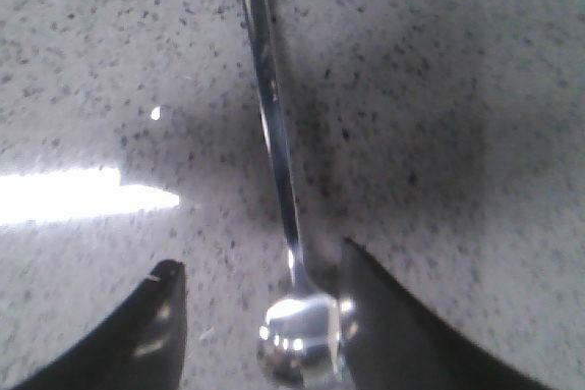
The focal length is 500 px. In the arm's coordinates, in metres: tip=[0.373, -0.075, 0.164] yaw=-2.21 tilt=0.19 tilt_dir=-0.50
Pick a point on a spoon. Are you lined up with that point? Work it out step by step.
Spoon: pixel (301, 356)
Spot straight below the gripper: (271, 223)
Gap right in the picture ≈ 0.010 m
Gap up in the picture ≈ -0.050 m
Picture right, in the arm's axes = (cos(yaw), sin(yaw)) = (cos(-2.21), sin(-2.21)) = (-0.597, -0.803)
Picture up, in the arm's axes = (-sin(yaw), cos(yaw)) = (0.803, -0.597)
Move = gap right × picture right + gap up × picture up = 0.010 × (-0.597, -0.803) + (-0.050) × (0.803, -0.597) = (-0.046, 0.022) m
Target = tip + move = (0.373, -0.075) + (-0.046, 0.022) = (0.327, -0.053) m
Distance to move = √((-0.046)² + 0.022²) = 0.051 m
Lined up (within 0.02 m)? 0.051 ≥ 0.02, so no
